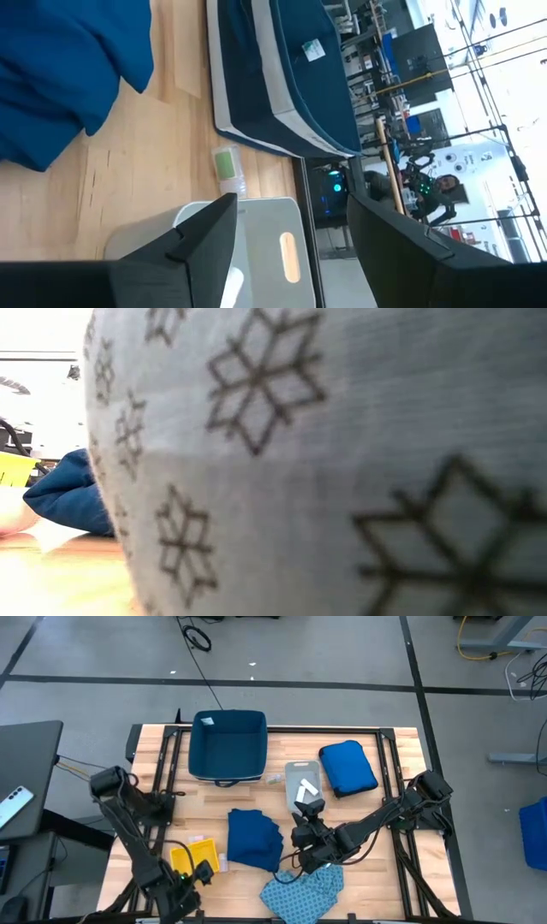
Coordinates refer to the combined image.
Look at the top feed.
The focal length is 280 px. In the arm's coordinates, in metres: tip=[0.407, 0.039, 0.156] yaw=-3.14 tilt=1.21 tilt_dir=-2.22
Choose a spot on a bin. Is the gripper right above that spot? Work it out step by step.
Bin: pixel (282, 77)
Where the gripper would land: (65, 244)
Error right in the image ≈ 0.094 m
Error up in the image ≈ 0.170 m
Image right, in the arm's axes = (cos(yaw), sin(yaw)) = (cos(-3.14), sin(-3.14)) = (-1.000, -0.002)
Image up, in the arm's axes = (-sin(yaw), cos(yaw)) = (0.002, -1.000)
Move = error right · image right + error up · image up = 0.094 · (-1.000, -0.002) + 0.170 · (0.002, -1.000) = (-0.094, -0.170) m
New position = tip + move = (0.407, 0.039) + (-0.094, -0.170) = (0.313, -0.131) m
Length of the move = √((-0.094)² + (-0.170)²) = 0.194 m
Lined up (within 0.02 m)? 0.194 ≥ 0.02, so no
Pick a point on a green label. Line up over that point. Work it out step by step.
Green label: pixel (227, 167)
Where the gripper would land: (65, 244)
Error right in the image ≈ 0.129 m
Error up in the image ≈ 0.106 m
Image right, in the arm's axes = (cos(yaw), sin(yaw)) = (cos(-3.14), sin(-3.14)) = (-1.000, -0.002)
Image up, in the arm's axes = (-sin(yaw), cos(yaw)) = (0.002, -1.000)
Move = error right · image right + error up · image up = 0.129 · (-1.000, -0.002) + 0.106 · (0.002, -1.000) = (-0.129, -0.106) m
New position = tip + move = (0.407, 0.039) + (-0.129, -0.106) = (0.278, -0.067) m
Length of the move = √((-0.129)² + (-0.106)²) = 0.167 m
Lined up already (within 0.02 m)? 0.167 ≥ 0.02, so no
